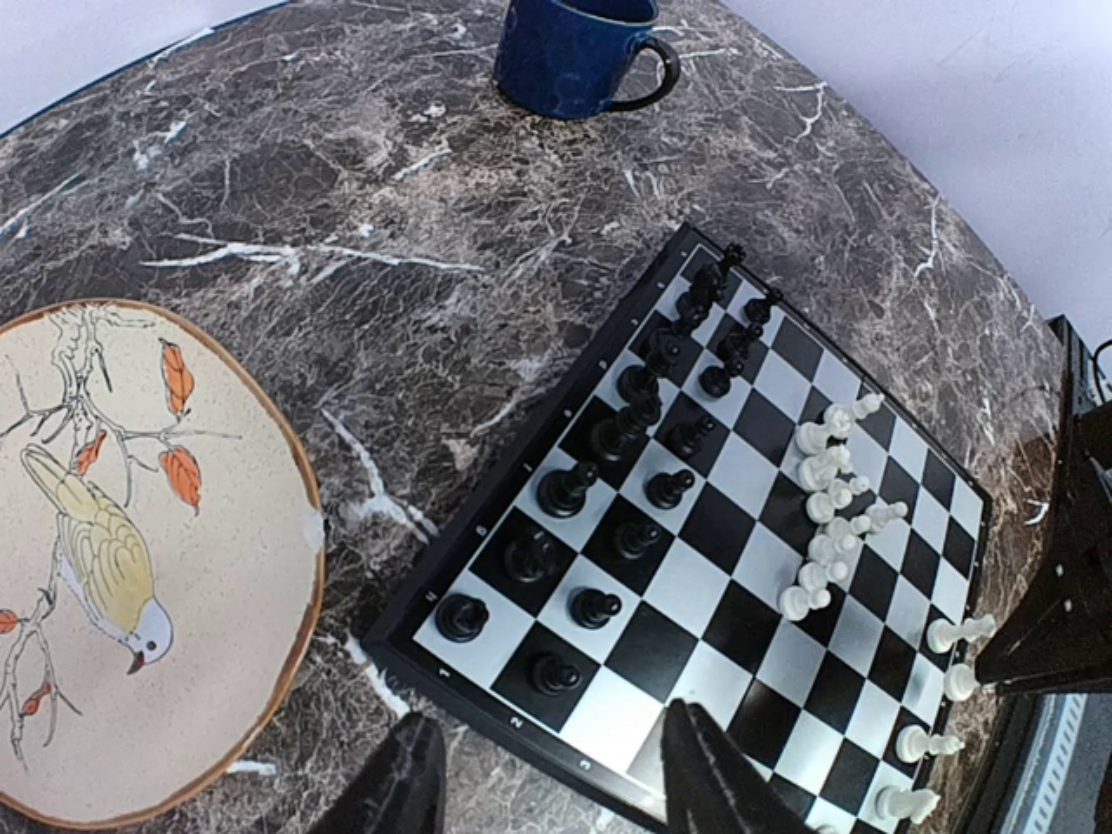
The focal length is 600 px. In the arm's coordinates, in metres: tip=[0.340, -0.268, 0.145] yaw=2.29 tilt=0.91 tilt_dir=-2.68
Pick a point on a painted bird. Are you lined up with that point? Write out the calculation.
Painted bird: at (119, 565)
Going straight down, the gripper lands at: (446, 708)
Gap right in the image ≈ -0.129 m
Gap up in the image ≈ 0.039 m
Image right, in the arm's axes = (cos(yaw), sin(yaw)) = (cos(2.29), sin(2.29)) = (-0.659, 0.752)
Image up, in the arm's axes = (-sin(yaw), cos(yaw)) = (-0.752, -0.659)
Move = gap right · image right + gap up · image up = -0.129 · (-0.659, 0.752) + 0.039 · (-0.752, -0.659) = (0.056, -0.123) m
New position = tip + move = (0.340, -0.268) + (0.056, -0.123) = (0.396, -0.391) m
Distance to move = √(0.056² + (-0.123)²) = 0.135 m
Lined up (within 0.02 m)? 0.135 ≥ 0.02, so no
